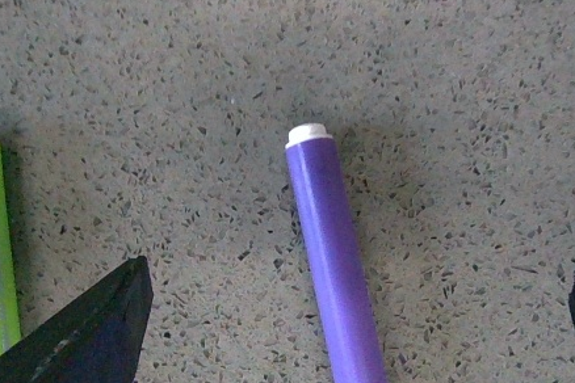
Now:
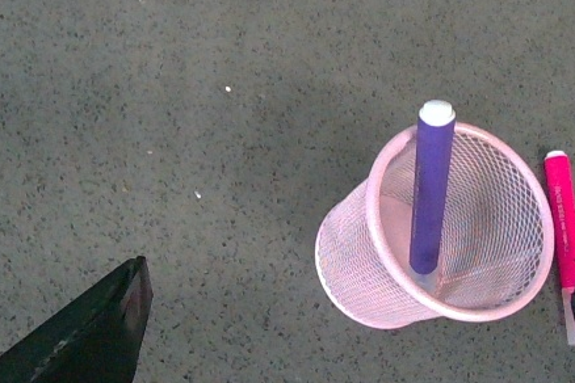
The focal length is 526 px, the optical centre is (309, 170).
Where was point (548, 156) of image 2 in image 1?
out of view
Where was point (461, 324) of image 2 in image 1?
out of view
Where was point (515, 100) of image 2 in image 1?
out of view
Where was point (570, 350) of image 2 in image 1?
out of view
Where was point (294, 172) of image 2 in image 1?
out of view
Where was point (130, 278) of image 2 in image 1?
on the gripper
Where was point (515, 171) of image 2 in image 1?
out of view
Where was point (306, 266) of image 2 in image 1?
out of view
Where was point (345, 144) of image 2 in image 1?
out of view
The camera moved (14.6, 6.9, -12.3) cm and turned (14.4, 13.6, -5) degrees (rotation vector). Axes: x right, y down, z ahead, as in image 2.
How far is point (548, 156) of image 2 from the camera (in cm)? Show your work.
Same point in image 1: out of view, so can't triangulate
Estimated depth ≈ 37.1 cm
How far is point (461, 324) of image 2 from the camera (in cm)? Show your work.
Same point in image 1: out of view, so can't triangulate
Estimated depth ≈ 30.9 cm
